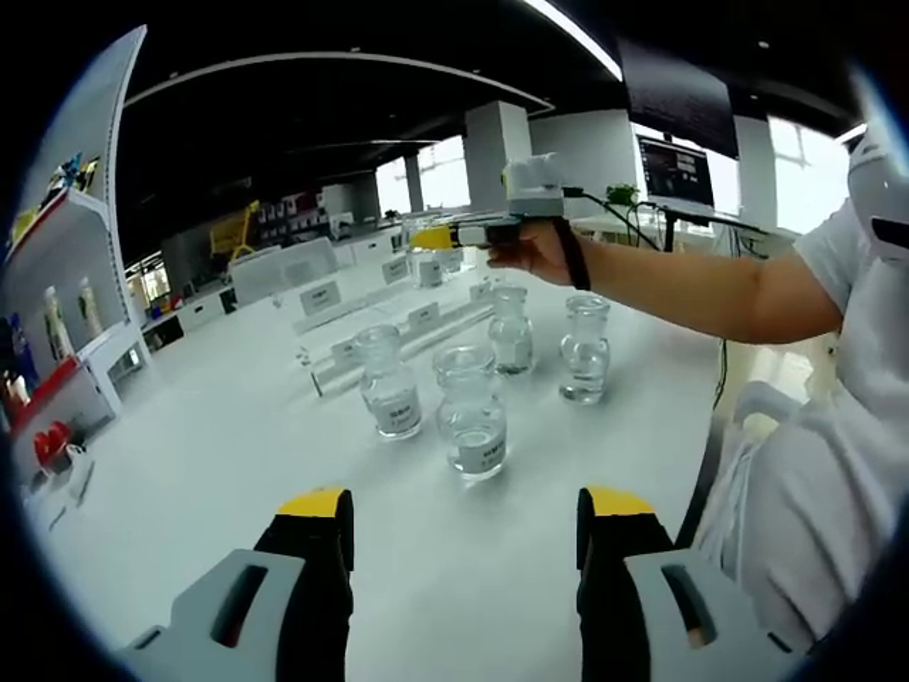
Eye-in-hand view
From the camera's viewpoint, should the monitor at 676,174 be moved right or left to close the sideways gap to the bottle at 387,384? left
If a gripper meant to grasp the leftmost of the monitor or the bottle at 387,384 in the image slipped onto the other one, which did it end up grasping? the monitor
